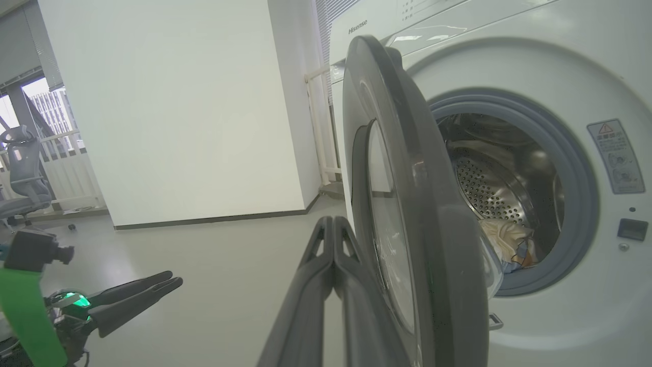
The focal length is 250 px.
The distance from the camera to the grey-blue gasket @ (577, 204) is 28.8 cm.
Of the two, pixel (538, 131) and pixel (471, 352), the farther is pixel (538, 131).
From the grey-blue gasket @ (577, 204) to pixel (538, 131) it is 9.8 cm.
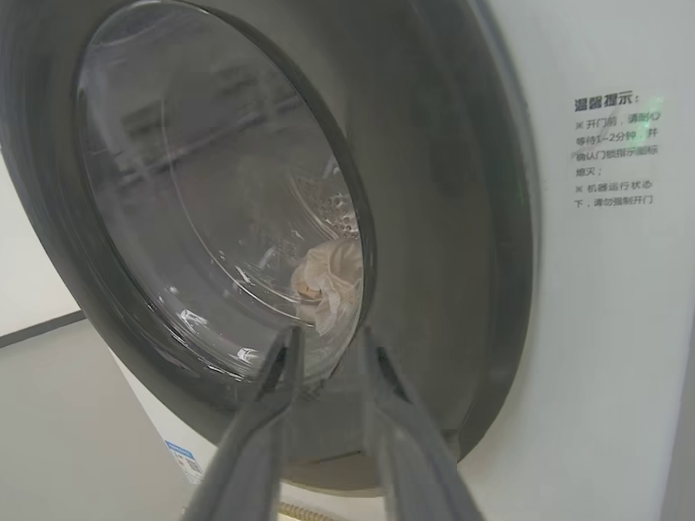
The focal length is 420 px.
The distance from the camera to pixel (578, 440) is 27.3 cm.
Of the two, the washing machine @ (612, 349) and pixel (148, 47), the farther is pixel (148, 47).
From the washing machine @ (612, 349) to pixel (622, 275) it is 4.6 cm.
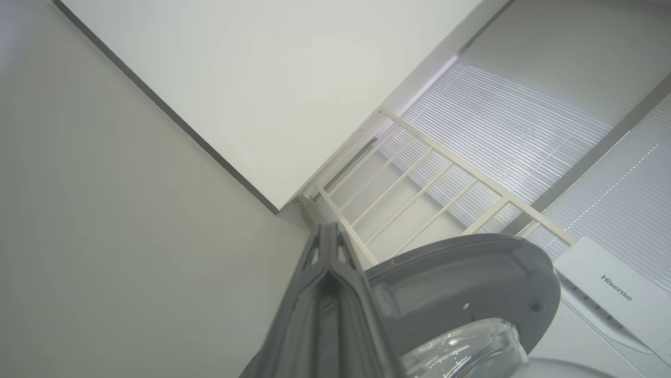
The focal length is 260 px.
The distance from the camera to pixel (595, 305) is 46.9 cm.
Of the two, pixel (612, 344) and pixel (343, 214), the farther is pixel (343, 214).
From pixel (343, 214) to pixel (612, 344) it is 138.5 cm.
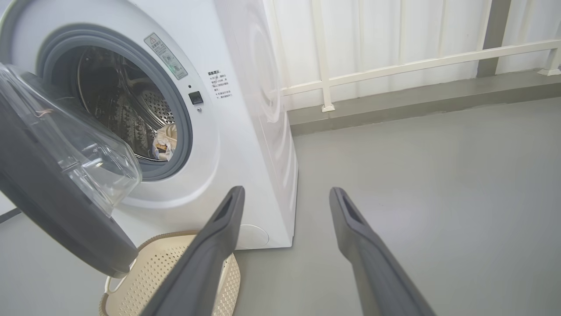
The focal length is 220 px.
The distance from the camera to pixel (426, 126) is 107.5 cm.
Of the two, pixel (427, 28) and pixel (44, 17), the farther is pixel (427, 28).
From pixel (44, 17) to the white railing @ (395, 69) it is 143.6 cm.
